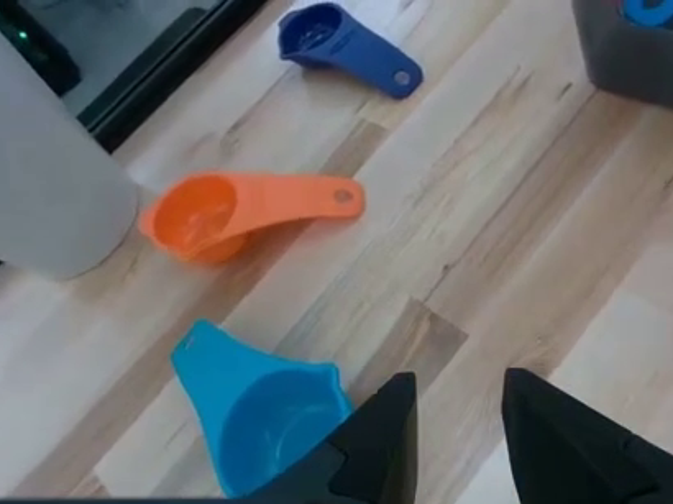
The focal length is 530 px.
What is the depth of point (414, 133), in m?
0.337
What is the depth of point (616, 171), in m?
0.277
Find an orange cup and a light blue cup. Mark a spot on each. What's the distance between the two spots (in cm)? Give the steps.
Orange cup: at (219, 206), depth ≈ 34.5 cm
Light blue cup: at (270, 403), depth ≈ 25.7 cm
Difference across the image ≈ 12.5 cm
Depth difference = 34.5 - 25.7 = 8.8 cm
Distance = √(difference across the image² + depth difference²) = √(12.5² + 8.8²) = 15.3 cm
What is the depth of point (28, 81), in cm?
31.5
